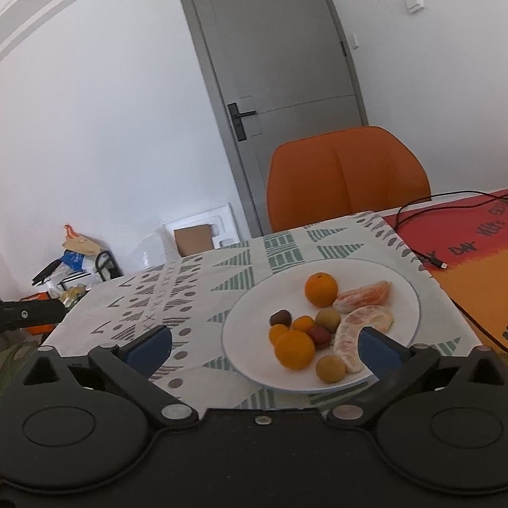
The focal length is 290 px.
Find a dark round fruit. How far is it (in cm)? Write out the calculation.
Position in the image: (318, 334)
Endpoints: (314, 326), (326, 347)
Span in the image = √((326 − 314)² + (347 − 326)²) = 24 px
Actual span ≈ 2.4 cm
Depth = focal length × actual span / span in the image = 290 × 2.4 / 24 = 29.0 cm
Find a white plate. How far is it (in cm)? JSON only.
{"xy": [249, 350], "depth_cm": 29.0}
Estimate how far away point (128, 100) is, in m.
1.482
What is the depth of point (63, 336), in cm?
45.0
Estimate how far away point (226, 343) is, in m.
0.284
